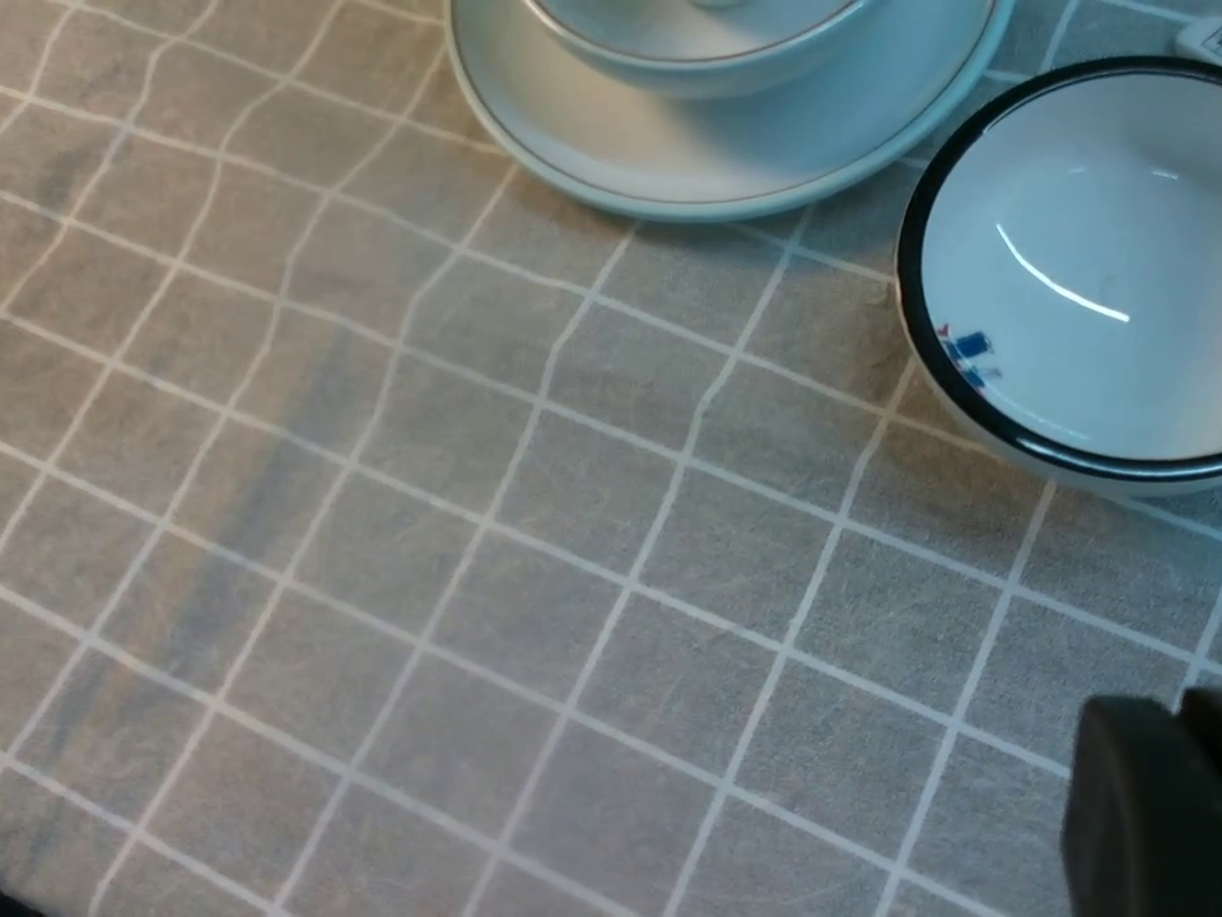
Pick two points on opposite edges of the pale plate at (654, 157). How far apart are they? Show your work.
True size ≈ 14.9 cm
Edge pixels: (474, 110), (952, 110)
Size in the image = 952 - 474 = 478 px
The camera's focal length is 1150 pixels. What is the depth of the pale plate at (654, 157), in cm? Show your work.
Depth = focal length · true size / size in the image = 1150 · 14.9 / 478 = 35.8 cm
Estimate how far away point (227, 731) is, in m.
0.331
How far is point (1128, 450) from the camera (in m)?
0.267
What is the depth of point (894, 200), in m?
0.350
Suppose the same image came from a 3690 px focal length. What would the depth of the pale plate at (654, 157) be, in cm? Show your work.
Depth = focal length · true size / size in the image = 3690 · 14.9 / 478 = 115.0 cm
